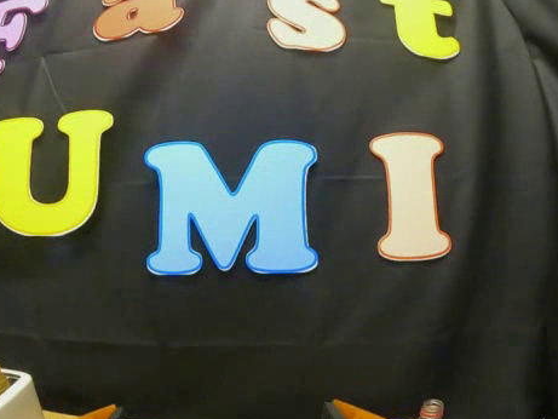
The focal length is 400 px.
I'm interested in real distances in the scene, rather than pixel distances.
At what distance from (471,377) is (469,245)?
0.348 m

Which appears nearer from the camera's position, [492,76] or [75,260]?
[75,260]

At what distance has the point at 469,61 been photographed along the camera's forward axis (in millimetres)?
903

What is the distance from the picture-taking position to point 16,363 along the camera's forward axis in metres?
0.704

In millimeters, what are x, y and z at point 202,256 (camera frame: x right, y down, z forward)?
(-157, 109, 792)

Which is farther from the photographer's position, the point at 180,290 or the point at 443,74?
the point at 443,74

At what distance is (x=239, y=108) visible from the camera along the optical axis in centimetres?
82.8

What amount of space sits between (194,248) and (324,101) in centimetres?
46.9

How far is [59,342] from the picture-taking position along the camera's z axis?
2.397 ft

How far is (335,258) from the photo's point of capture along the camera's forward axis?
81.5 cm

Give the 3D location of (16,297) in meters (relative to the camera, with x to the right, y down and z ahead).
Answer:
(-0.592, 0.217, 0.722)

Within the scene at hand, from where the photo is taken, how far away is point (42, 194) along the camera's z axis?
29.49 inches

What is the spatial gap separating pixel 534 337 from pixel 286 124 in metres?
0.807

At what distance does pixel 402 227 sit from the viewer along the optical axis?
0.832 metres

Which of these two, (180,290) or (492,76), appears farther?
(492,76)

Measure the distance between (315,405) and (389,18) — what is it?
110.1 centimetres

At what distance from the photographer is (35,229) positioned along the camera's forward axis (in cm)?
73.4

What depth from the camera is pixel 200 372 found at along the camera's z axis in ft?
2.510

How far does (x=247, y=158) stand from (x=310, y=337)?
45.1 cm

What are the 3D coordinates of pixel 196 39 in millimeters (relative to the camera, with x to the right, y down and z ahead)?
(-177, -462, 834)

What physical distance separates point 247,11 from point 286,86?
261 millimetres
